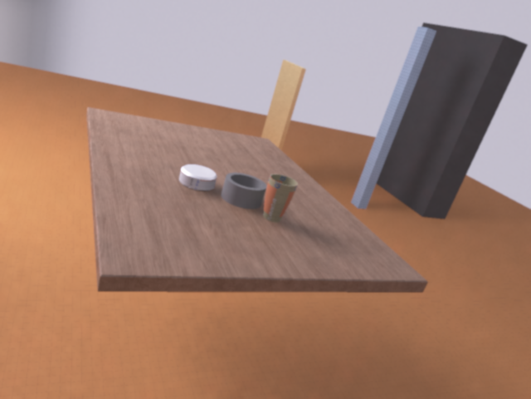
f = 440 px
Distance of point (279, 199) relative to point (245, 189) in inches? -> 3.4
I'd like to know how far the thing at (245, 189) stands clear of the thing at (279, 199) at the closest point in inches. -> 0.8
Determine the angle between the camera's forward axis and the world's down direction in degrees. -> 69
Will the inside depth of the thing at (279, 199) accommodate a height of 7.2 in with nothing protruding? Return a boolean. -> false
